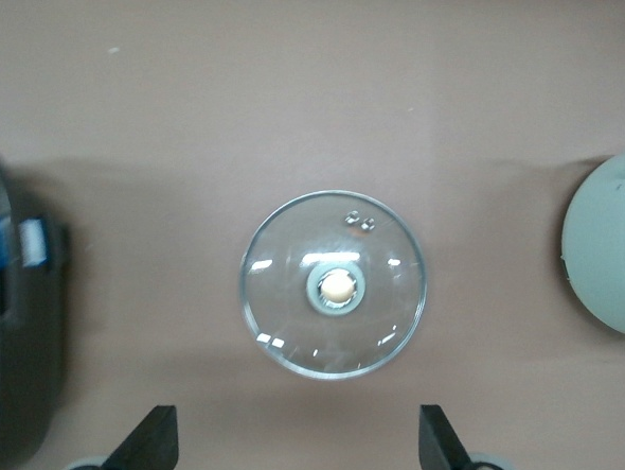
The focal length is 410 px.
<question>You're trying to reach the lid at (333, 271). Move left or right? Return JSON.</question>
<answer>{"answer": "right"}</answer>
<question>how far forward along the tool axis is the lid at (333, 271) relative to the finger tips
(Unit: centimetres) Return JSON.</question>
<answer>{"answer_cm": 33}</answer>
